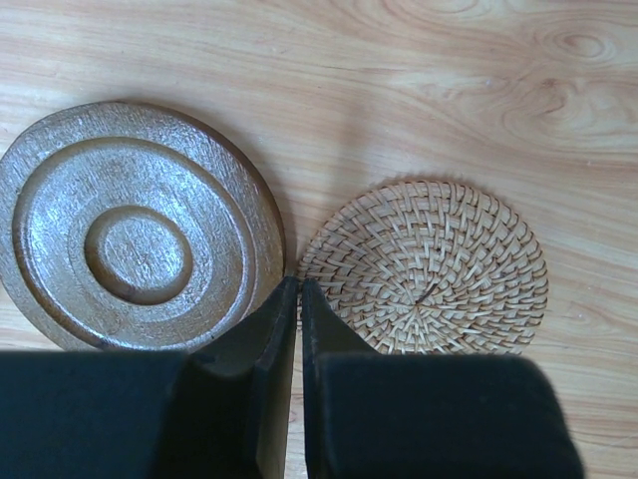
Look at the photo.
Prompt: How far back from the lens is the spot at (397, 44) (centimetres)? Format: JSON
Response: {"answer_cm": 12.6}

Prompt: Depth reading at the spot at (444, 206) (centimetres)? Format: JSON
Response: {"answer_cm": 14.1}

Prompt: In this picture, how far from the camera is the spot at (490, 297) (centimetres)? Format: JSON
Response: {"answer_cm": 15.1}

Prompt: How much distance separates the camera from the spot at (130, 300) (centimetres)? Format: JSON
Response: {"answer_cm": 15.2}

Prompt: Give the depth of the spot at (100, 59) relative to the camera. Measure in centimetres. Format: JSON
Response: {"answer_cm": 12.9}

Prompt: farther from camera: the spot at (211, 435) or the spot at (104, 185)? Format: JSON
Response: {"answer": "spot at (104, 185)"}

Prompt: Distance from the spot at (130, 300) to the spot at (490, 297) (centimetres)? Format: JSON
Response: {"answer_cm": 14.2}

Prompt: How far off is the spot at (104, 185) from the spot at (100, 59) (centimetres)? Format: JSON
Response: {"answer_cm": 4.2}

